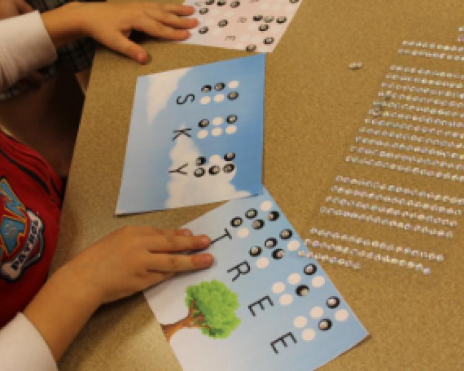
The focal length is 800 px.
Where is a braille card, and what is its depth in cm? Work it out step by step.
Location: (254, 297)
Edges: (178, 275), (365, 334)
Size in pixels = √((365 - 178)² + (334 - 275)²) = 196 px
Actual size ≈ 17.0 cm
Distance from the camera = focal length · actual size / size in pixels = 800 · 17.0 / 196 = 69.4 cm
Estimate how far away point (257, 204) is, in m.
0.746
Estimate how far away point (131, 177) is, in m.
0.805
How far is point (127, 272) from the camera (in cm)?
73.3
